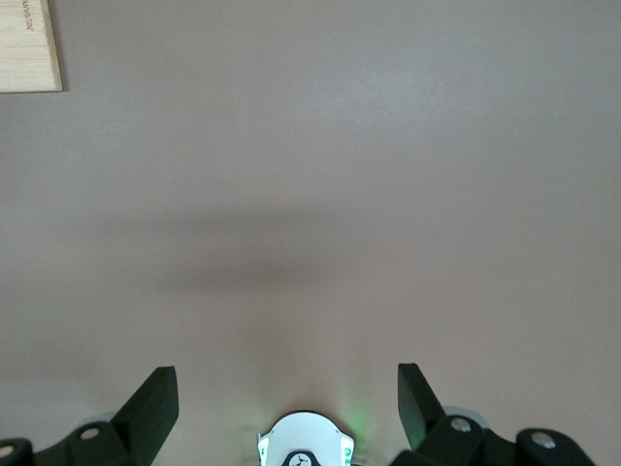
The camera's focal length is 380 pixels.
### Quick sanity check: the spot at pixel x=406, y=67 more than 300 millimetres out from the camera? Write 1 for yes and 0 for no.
1

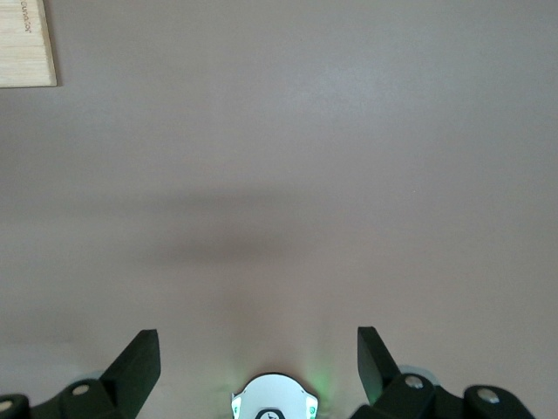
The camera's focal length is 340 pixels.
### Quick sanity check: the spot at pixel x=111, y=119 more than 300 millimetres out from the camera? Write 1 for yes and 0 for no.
1

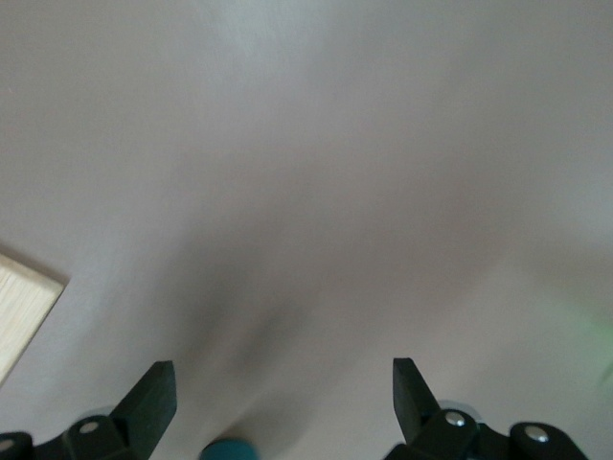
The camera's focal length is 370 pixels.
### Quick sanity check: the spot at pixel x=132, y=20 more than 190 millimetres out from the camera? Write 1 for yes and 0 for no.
1

